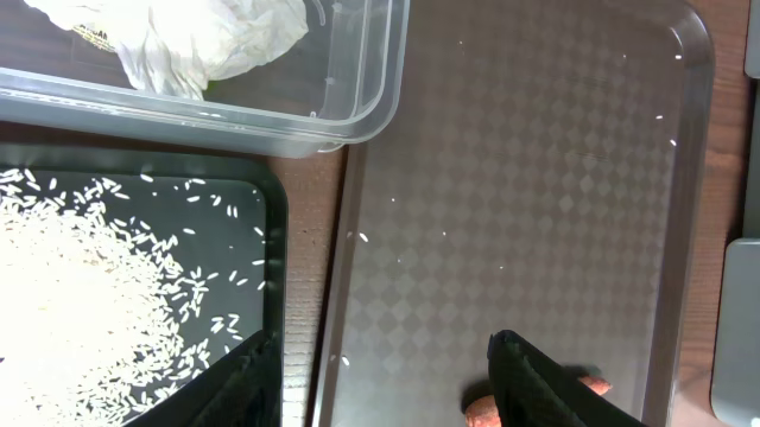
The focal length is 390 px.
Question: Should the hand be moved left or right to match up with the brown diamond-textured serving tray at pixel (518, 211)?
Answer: right

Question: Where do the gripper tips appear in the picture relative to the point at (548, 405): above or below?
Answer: above

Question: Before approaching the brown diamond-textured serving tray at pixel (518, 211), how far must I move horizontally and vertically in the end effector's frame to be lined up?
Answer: right 3.9 in; down 2.0 in

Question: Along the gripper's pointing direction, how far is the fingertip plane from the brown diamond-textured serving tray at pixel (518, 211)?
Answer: 7.3 in

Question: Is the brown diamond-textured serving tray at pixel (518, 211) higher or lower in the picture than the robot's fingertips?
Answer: higher

